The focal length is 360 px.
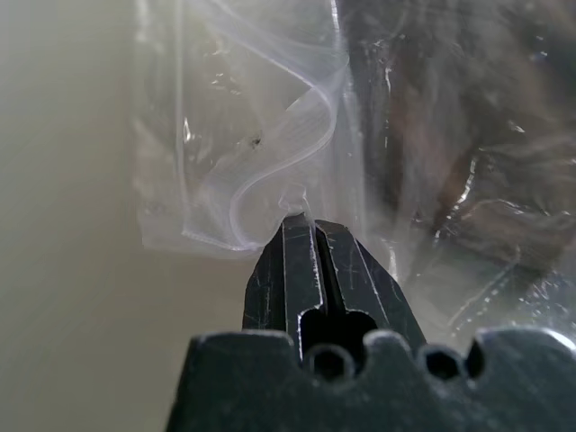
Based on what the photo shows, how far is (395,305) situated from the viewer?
0.07m

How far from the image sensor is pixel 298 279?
0.215 ft

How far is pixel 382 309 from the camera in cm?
6.4

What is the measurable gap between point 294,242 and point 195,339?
1.21 inches

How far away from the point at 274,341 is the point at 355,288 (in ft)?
0.07

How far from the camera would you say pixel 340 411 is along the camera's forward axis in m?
0.04

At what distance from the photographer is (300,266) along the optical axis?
0.224 ft

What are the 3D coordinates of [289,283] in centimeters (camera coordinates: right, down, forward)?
(0.1, 1.2, 6.5)

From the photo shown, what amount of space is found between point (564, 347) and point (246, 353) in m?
0.04

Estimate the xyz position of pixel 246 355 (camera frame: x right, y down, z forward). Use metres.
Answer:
(-0.005, 0.019, 0.049)

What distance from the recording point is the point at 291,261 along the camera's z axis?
7.0 centimetres

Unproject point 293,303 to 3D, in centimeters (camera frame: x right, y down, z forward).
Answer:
(0.2, 1.5, 6.1)

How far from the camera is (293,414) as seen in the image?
1.61 inches

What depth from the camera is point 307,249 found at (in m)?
0.07

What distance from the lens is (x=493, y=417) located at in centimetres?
3.8
